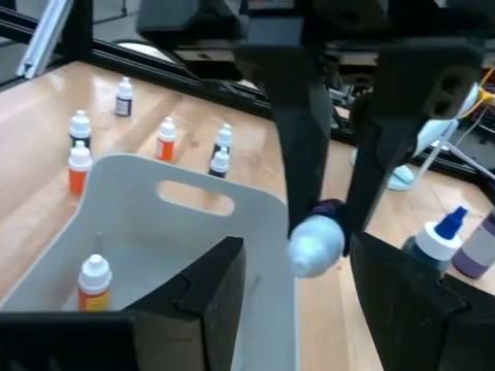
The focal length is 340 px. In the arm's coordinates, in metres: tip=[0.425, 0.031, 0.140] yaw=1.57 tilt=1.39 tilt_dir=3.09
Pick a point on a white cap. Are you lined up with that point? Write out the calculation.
White cap: at (94, 273)
Where the gripper would land if it went straight down: (299, 243)
Offset right in the image: about -0.089 m
Offset up in the image: about 0.058 m (as if seen from straight overhead; perspective puts the point's pixel below the landing spot)
Image right, in the arm's axes = (cos(yaw), sin(yaw)) = (cos(1.57), sin(1.57)) = (0.001, 1.000)
Image up, in the arm's axes = (-sin(yaw), cos(yaw)) = (-1.000, 0.001)
Move = offset right * image right + offset up * image up = -0.089 * (0.001, 1.000) + 0.058 * (-1.000, 0.001) = (-0.058, -0.089) m
New position = tip + move = (0.425, 0.031) + (-0.058, -0.089) = (0.367, -0.058) m
Length of the move = sqrt((-0.058)^2 + (-0.089)^2) = 0.106 m
Lined up (within 0.02 m)? 0.106 >= 0.02, so no
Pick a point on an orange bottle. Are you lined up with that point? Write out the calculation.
Orange bottle: at (80, 163)
Where the gripper would land if it went straight down: (299, 243)
Offset right in the image: about -0.148 m
Offset up in the image: about 0.170 m
Image right, in the arm's axes = (cos(yaw), sin(yaw)) = (cos(1.57), sin(1.57)) = (0.001, 1.000)
Image up, in the arm's axes = (-sin(yaw), cos(yaw)) = (-1.000, 0.001)
Move = offset right * image right + offset up * image up = -0.148 * (0.001, 1.000) + 0.170 * (-1.000, 0.001) = (-0.170, -0.148) m
New position = tip + move = (0.425, 0.031) + (-0.170, -0.148) = (0.255, -0.117) m
Length of the move = sqrt((-0.170)^2 + (-0.148)^2) = 0.225 m
Lined up (within 0.02 m)? 0.225 >= 0.02, so no
